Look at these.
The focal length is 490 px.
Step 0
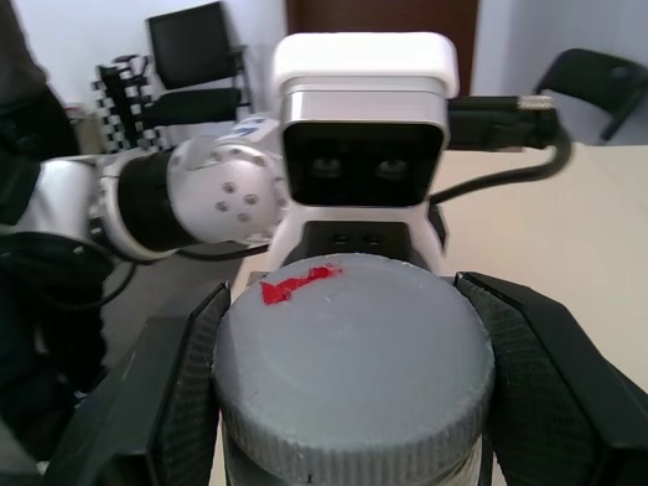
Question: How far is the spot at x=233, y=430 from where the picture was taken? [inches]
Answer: 2.9 in.

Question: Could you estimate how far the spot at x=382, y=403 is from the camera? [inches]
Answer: 2.8 in.

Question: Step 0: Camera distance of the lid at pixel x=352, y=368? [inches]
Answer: 3.0 in.

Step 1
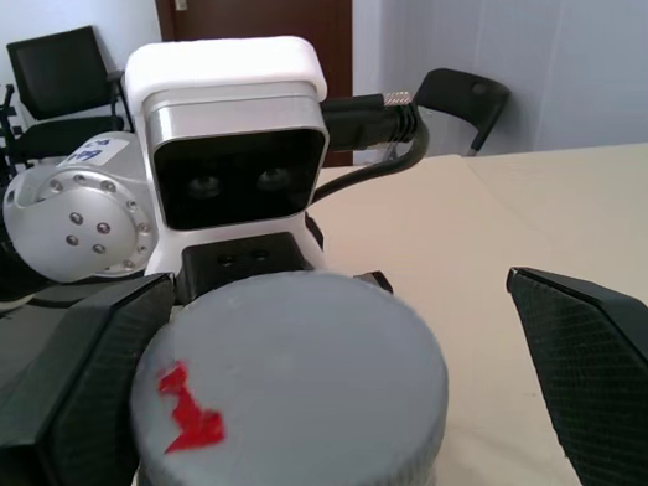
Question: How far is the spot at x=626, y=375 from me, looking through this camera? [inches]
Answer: 2.7 in.

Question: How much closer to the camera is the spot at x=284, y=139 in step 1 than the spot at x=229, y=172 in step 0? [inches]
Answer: 4.8 in.

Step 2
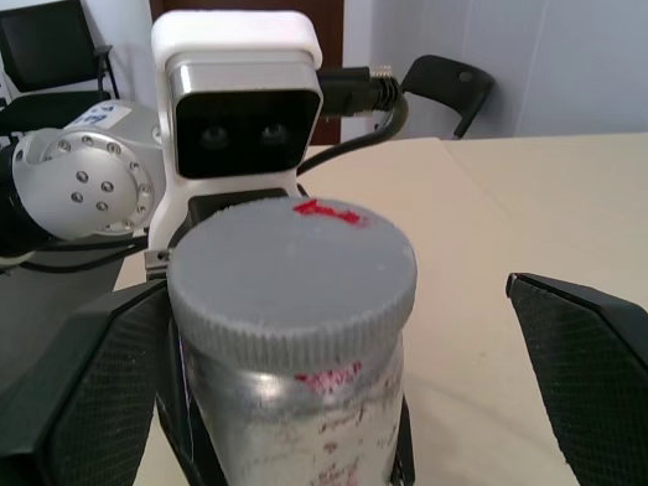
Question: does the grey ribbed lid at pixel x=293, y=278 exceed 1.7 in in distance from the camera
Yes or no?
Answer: Yes.

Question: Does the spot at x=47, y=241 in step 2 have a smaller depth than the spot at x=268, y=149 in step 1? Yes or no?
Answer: No.

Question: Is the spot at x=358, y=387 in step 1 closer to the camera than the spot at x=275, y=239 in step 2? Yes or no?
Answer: Yes.

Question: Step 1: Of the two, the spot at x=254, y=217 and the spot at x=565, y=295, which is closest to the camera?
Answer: The spot at x=565, y=295.

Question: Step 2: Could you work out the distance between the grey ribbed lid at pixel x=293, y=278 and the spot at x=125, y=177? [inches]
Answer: 6.8 in.

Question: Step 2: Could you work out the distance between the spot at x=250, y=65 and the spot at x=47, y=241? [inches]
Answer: 7.5 in.

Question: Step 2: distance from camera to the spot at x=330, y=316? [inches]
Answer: 3.0 in.

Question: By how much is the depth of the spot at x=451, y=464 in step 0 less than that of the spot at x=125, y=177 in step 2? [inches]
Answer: 6.2 in.

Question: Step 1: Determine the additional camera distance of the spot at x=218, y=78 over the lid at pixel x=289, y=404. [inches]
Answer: 1.7 in.

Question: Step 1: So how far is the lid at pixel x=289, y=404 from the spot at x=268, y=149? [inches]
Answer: 2.7 in.

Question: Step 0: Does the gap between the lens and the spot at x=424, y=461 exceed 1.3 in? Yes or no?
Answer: Yes.

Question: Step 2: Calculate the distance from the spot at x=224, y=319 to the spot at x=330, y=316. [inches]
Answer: 0.7 in.

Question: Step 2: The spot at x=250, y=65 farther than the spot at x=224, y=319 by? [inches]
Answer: 1.9 in.

